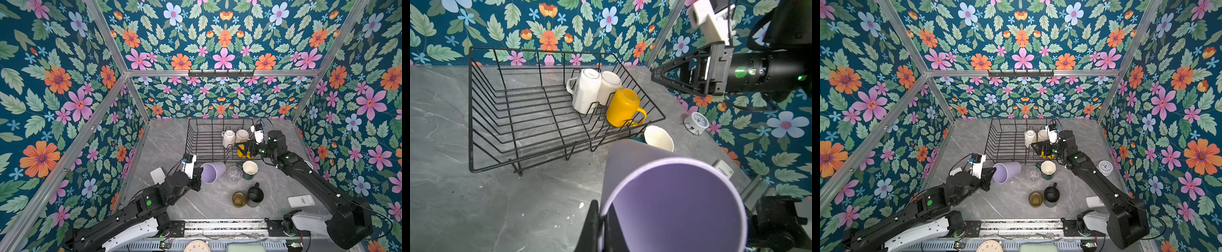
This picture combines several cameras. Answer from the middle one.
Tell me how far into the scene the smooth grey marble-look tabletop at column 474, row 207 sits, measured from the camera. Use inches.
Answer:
10.6 in
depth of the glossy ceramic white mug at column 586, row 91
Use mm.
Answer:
391 mm
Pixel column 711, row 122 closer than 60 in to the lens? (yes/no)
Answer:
yes
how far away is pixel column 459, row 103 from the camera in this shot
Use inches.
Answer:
15.1 in
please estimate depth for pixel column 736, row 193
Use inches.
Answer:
3.1 in
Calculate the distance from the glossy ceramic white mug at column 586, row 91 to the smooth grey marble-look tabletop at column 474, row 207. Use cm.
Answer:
33.3 cm
